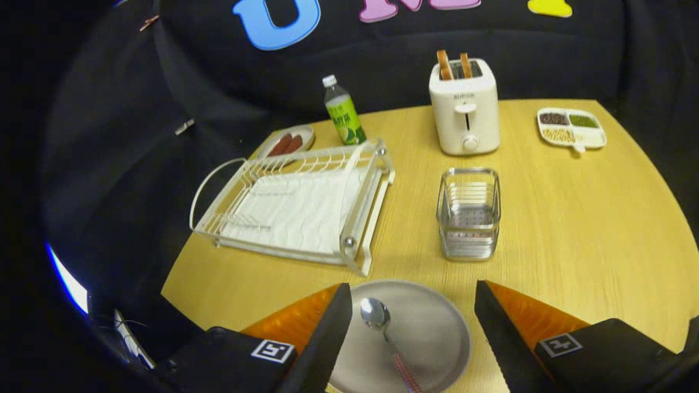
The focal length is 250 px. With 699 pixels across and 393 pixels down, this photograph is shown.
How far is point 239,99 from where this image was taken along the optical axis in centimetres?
94.6

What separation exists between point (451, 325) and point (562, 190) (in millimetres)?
316

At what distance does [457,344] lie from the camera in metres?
0.24

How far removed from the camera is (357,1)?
1.774ft

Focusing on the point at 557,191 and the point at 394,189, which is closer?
the point at 557,191

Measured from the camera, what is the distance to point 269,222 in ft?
1.85

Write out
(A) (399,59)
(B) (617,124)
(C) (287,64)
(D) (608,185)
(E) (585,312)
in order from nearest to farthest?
(E) (585,312), (D) (608,185), (B) (617,124), (A) (399,59), (C) (287,64)

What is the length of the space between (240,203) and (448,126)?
1.916ft

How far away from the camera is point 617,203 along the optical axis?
0.24 metres

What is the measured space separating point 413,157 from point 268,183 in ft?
1.31

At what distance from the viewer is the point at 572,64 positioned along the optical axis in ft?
1.53

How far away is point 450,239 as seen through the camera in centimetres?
30.4

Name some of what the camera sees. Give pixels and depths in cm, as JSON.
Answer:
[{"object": "table", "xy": [593, 224], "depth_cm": 25.4}, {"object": "plate", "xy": [408, 339], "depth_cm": 27.5}]

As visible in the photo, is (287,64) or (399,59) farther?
(287,64)

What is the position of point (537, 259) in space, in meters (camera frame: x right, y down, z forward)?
(0.253, 0.106, 0.273)

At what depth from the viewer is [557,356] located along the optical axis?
1.71 inches

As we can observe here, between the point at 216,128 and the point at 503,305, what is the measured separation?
4.182ft

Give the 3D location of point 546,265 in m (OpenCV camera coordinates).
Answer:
(0.260, 0.115, 0.259)
